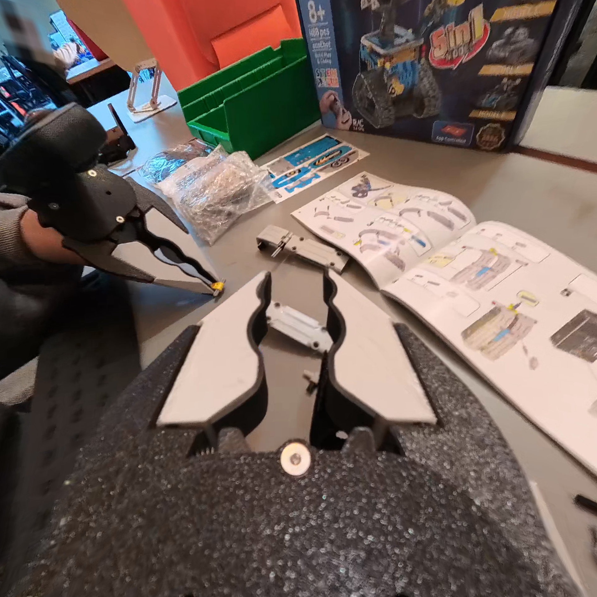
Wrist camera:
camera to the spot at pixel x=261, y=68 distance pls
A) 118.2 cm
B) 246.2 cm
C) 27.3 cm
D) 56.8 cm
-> D)
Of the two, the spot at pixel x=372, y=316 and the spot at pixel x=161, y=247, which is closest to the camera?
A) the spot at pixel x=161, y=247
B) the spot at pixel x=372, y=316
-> B)
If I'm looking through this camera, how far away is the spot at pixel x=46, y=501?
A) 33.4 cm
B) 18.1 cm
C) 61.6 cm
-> B)
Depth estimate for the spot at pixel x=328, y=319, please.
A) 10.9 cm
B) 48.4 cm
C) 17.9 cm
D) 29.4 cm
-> A)
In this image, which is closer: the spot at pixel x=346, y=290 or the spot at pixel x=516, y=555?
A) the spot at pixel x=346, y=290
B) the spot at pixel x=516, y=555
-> B)
